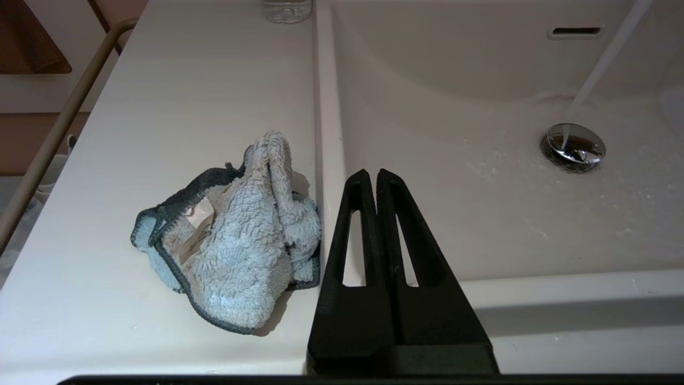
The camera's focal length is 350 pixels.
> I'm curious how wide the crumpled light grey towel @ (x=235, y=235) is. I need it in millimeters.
My estimate is 114 millimeters.
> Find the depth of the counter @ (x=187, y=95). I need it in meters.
It's 0.379 meters away.
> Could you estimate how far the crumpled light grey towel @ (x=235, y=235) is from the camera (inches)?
Close to 7.5 inches.
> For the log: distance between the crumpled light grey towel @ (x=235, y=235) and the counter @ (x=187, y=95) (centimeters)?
I get 25.5 centimeters.
